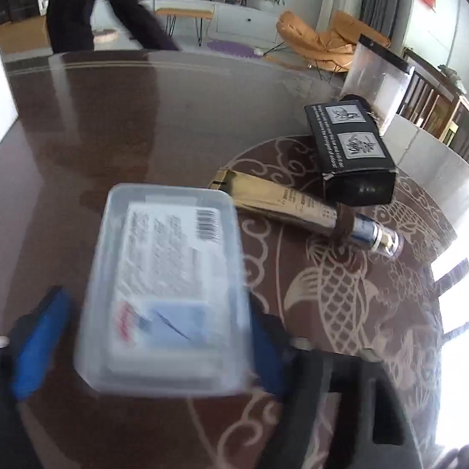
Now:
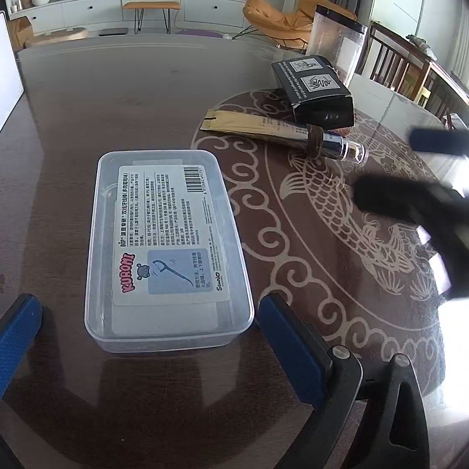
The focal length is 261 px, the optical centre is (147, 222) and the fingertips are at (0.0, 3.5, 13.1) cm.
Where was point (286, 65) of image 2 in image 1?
[322, 112]
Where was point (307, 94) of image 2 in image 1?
[344, 161]
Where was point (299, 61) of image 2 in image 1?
[337, 107]
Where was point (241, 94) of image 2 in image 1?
[264, 143]
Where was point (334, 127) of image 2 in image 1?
[368, 203]
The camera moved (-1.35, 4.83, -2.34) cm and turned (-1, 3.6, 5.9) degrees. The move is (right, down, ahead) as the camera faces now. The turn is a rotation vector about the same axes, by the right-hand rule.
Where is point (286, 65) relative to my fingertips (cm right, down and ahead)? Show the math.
Match in image 1: (322, 112)
Lens distortion: too large to triangulate
Depth ≈ 20.2 cm
Right of the camera ≈ 14.1 cm
Down from the camera ≈ -15.9 cm
Offset = (right, down, depth) − fingertips = (14.1, -15.9, 20.2) − (0.0, 3.5, 13.1) = (14.1, -19.4, 7.1) cm
If I closed now, would that point be between the fingertips? no
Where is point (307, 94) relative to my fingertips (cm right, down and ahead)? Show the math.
Match in image 1: (344, 161)
Lens distortion: too large to triangulate
Depth ≈ 16.4 cm
Right of the camera ≈ 13.0 cm
Down from the camera ≈ -10.4 cm
Offset = (right, down, depth) − fingertips = (13.0, -10.4, 16.4) − (0.0, 3.5, 13.1) = (13.0, -13.9, 3.3) cm
If I closed now, would that point be between the fingertips? no
